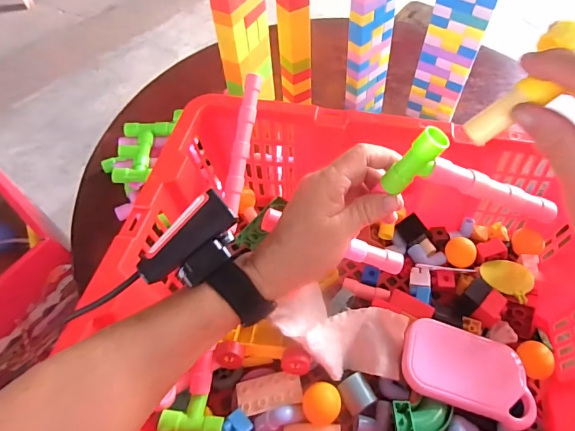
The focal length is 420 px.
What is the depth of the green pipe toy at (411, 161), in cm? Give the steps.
Endpoints: (444, 132), (388, 194)
Real span ≈ 5.9 cm
Apparent span = sqrt((444 - 388)^2 + (194 - 132)^2) = 84 px
Distance from the camera = focal length * real span / apparent span = 420 * 5.9 / 84 = 29.5 cm
